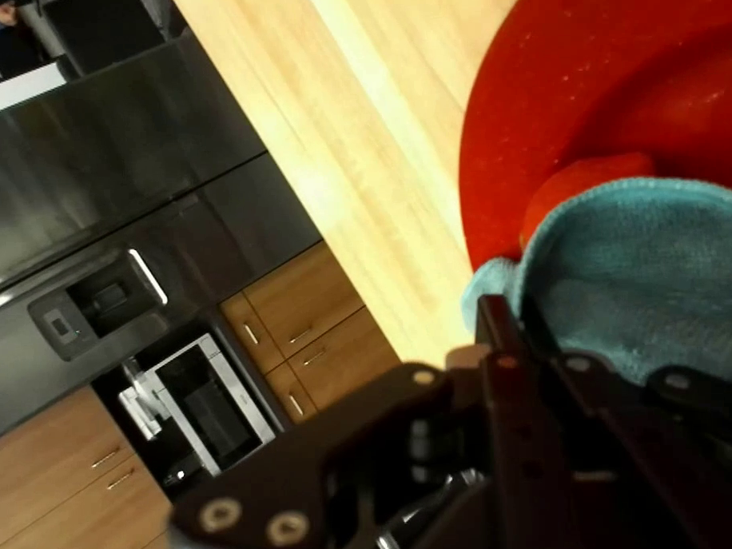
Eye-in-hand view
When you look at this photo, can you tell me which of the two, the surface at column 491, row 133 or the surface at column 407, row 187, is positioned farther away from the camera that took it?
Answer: The surface at column 407, row 187
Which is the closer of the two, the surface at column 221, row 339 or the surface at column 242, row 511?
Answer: The surface at column 242, row 511
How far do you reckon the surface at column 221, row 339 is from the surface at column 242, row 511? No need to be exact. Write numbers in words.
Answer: Two hundred thirty-three centimetres
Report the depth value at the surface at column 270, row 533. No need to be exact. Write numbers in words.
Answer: Eight centimetres
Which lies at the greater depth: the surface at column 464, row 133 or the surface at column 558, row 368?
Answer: The surface at column 464, row 133
